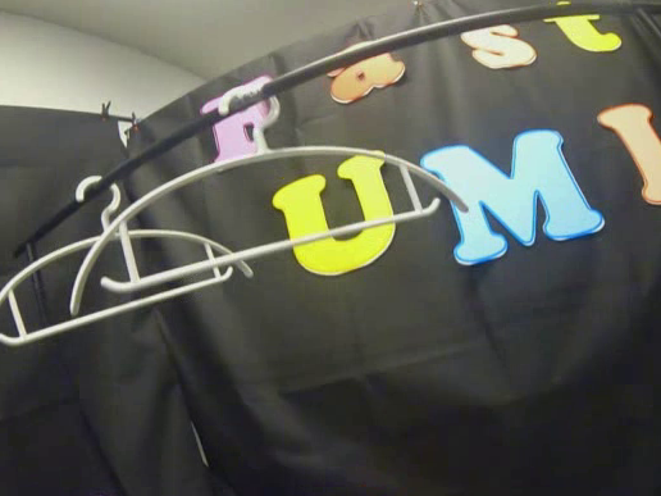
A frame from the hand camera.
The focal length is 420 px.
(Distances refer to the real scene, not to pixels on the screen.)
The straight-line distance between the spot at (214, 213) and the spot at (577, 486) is 120.5 centimeters.
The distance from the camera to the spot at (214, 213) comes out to 114.3 centimeters.
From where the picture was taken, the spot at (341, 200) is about 97.8 centimeters away.
